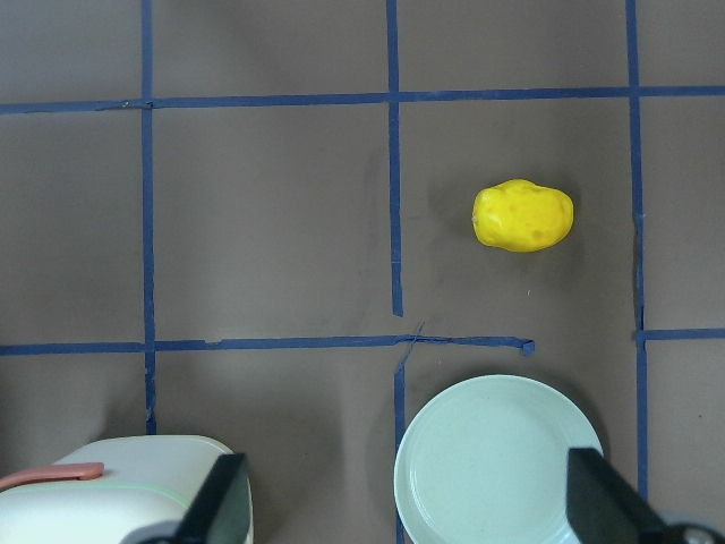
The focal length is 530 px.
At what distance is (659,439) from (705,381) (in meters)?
0.073

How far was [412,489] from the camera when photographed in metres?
0.503

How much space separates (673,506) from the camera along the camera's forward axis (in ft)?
1.692

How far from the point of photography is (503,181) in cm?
51.9

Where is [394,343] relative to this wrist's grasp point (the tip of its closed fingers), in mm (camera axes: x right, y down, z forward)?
(18, 11, 358)

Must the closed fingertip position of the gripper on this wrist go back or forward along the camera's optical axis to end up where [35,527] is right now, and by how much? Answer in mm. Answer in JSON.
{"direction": "forward", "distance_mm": 182}

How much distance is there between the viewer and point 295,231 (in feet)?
1.705

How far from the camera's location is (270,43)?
521 millimetres

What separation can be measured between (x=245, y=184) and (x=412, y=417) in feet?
0.931

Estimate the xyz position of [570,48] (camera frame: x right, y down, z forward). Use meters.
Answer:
(0.205, -0.224, 0.520)

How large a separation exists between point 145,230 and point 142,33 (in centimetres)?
19.7

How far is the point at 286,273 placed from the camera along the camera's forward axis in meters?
0.519

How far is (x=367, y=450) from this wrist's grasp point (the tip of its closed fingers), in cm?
37.6

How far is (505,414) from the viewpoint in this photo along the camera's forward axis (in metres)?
0.508

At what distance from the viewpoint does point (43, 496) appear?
354 millimetres

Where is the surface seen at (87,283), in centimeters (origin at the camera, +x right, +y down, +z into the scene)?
(-27.3, 1.0, 51.9)

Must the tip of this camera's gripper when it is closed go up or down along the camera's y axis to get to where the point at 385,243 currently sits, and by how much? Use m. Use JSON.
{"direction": "up", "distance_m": 0.088}

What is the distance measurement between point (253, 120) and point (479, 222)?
24.3 cm

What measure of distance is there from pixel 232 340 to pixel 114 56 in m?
0.306

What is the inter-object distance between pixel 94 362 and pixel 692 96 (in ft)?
2.128

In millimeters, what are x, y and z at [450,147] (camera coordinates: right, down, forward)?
(85, -125, 520)

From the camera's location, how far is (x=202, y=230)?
1.705ft
